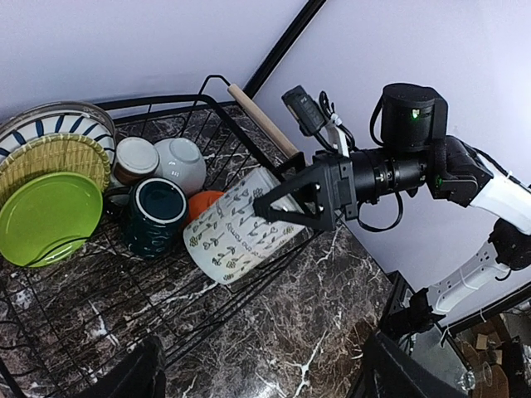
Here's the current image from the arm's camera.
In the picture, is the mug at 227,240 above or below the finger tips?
above
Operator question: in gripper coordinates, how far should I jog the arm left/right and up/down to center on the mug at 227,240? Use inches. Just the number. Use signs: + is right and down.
(-1.4, 2.7)
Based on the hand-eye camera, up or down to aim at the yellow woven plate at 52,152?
up
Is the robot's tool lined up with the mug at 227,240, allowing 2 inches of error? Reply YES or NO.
NO
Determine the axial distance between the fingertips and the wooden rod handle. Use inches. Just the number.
15.1
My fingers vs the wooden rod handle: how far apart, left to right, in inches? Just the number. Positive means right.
0.3
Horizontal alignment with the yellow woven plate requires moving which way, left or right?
left
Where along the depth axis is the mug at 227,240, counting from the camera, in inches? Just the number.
11.3
